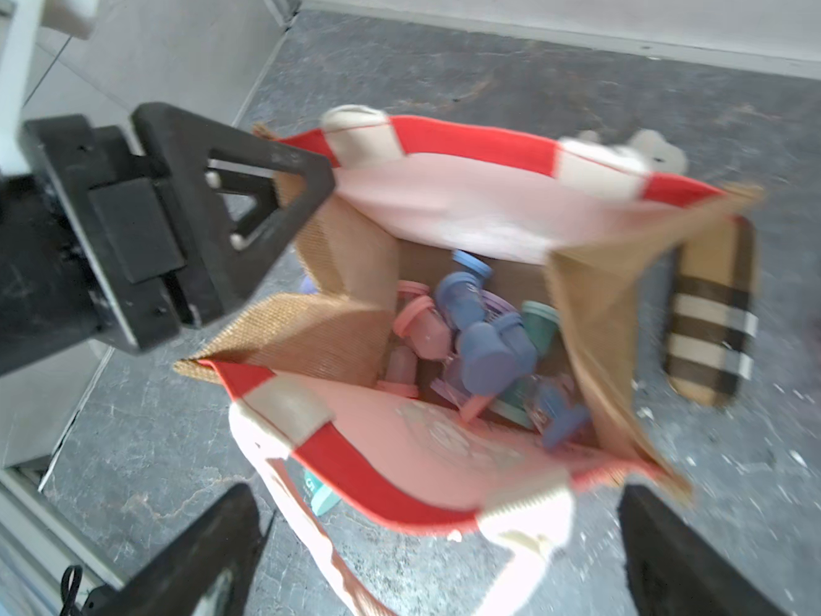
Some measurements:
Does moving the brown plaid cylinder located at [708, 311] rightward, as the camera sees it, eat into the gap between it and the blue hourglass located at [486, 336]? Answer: no
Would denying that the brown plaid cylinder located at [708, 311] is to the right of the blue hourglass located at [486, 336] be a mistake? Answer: yes
